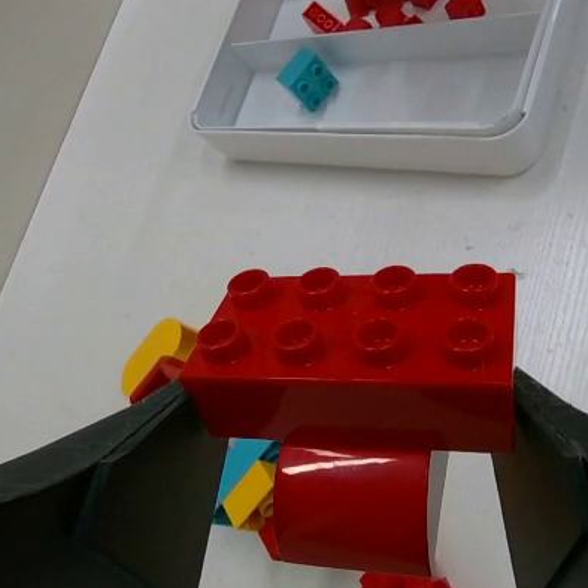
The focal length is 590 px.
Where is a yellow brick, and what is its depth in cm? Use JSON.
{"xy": [170, 338], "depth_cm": 39.2}
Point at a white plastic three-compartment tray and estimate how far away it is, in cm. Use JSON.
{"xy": [439, 94], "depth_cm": 39.5}
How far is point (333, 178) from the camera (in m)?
0.423
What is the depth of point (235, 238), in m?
0.450
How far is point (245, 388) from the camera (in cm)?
11.0
